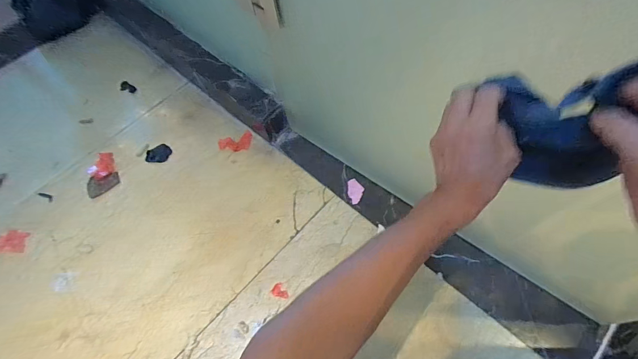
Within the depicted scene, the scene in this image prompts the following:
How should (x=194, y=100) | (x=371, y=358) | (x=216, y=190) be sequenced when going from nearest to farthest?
(x=371, y=358) → (x=216, y=190) → (x=194, y=100)

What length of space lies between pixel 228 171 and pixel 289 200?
0.174 meters

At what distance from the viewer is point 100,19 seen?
33.18 inches

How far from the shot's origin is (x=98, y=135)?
2.607 ft

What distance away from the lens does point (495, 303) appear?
22.19 inches

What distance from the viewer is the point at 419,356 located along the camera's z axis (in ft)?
1.751

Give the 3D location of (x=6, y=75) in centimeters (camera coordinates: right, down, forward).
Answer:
(-55.4, -18.4, 56.7)

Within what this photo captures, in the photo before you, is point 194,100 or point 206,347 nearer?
point 206,347

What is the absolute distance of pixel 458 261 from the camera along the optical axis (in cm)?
60.7

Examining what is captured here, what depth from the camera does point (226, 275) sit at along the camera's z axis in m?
0.623

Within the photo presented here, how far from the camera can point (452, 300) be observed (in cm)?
57.1

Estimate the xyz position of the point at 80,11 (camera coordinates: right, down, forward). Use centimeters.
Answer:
(-60.3, -42.5, 81.1)

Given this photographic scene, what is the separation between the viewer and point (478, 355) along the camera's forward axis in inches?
20.93

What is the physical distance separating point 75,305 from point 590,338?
0.889 meters

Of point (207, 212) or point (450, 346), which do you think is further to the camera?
point (207, 212)

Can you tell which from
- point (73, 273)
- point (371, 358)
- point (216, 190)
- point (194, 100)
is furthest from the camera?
point (194, 100)

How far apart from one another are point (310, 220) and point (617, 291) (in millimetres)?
500

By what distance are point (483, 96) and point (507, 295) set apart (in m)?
0.422

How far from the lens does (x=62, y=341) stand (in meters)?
0.527

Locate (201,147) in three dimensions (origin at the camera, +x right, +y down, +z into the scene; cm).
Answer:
(-29.1, -7.8, 79.0)

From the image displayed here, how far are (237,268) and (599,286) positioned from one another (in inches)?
23.39

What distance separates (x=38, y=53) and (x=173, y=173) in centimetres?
39.9

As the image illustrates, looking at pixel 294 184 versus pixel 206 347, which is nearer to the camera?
pixel 206 347
